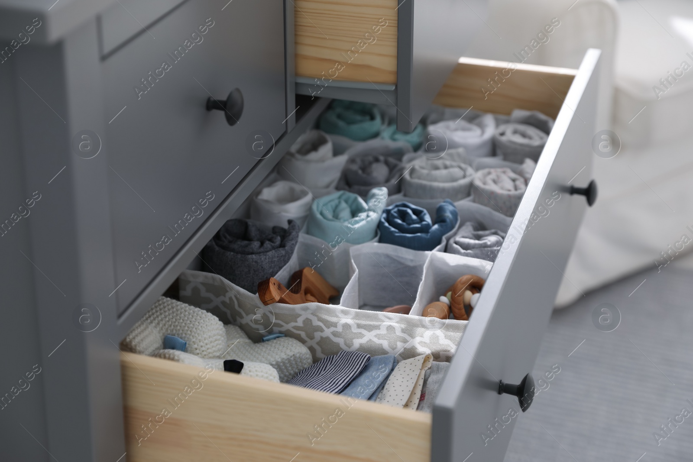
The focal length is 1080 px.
Input: What is the Euclidean distance between the white fabric storage bin at (322, 322) and the folded baby clothing at (220, 363)?
Output: 13 cm.
Input: Give me the depth of the light blue rolled clothing at (347, 216).
Output: 136 cm.
